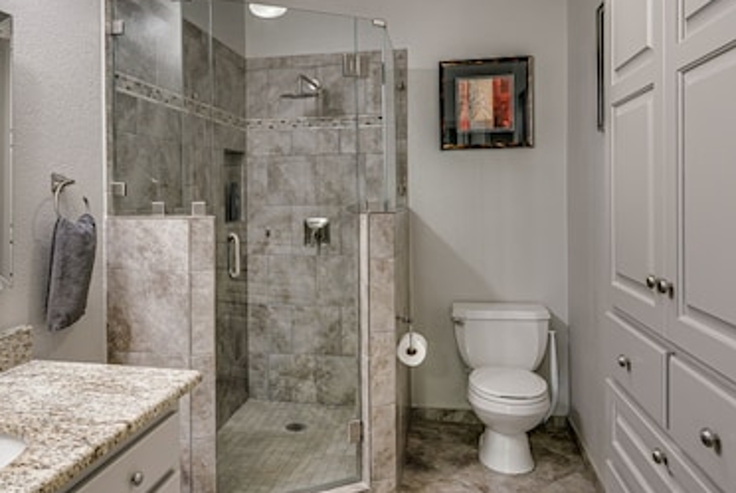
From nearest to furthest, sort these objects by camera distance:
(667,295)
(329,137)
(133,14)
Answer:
(667,295), (133,14), (329,137)

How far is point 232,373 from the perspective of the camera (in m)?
2.38

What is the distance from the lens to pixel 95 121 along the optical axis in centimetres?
194

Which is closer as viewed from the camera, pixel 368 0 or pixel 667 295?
pixel 667 295

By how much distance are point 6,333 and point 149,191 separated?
73 centimetres

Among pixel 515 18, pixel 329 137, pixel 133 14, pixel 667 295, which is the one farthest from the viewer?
pixel 515 18

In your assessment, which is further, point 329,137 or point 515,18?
point 515,18

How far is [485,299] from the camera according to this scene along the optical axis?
3.33 m

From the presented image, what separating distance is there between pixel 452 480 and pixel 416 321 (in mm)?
894

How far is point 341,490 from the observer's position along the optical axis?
2439 millimetres

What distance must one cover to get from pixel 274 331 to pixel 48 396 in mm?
1264

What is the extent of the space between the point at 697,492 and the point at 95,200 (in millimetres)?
1896

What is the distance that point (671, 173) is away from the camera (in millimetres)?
1173

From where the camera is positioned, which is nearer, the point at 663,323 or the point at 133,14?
the point at 663,323

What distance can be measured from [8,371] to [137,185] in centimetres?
80

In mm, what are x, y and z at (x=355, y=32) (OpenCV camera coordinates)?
(-65, -989, 2527)

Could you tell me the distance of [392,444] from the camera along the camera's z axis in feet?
8.17

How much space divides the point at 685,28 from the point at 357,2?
2535mm

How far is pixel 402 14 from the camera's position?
325cm

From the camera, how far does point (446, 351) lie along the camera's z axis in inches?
134

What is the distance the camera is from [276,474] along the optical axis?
242cm

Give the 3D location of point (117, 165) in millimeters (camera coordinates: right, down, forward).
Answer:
(-947, -307, 2046)

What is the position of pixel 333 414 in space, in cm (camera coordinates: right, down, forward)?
(-17, 74, 261)
